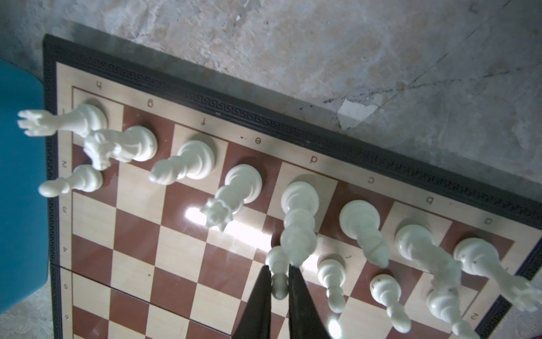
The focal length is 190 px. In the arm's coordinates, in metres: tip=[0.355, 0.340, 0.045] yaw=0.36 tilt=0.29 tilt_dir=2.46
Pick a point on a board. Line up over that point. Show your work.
Board: pixel (175, 249)
Spot straight below the gripper: (276, 276)
Gap right in the image ≈ -0.069 m
Gap up in the image ≈ -0.006 m (measured in the arm's xy plane; from this camera angle, the point appears above the landing spot)
Image right, in the arm's axes = (cos(yaw), sin(yaw)) = (cos(0.36), sin(0.36)) = (0.936, 0.352)
Image up, in the arm's axes = (-sin(yaw), cos(yaw)) = (-0.352, 0.936)
Move = gap right × image right + gap up × image up = -0.069 × (0.936, 0.352) + (-0.006) × (-0.352, 0.936) = (-0.062, -0.030) m
New position = tip + move = (0.355, 0.340) + (-0.062, -0.030) = (0.293, 0.310) m
Length of the move = √((-0.062)² + (-0.030)²) = 0.069 m
Lined up before moving (within 0.02 m)? 0.069 ≥ 0.02, so no
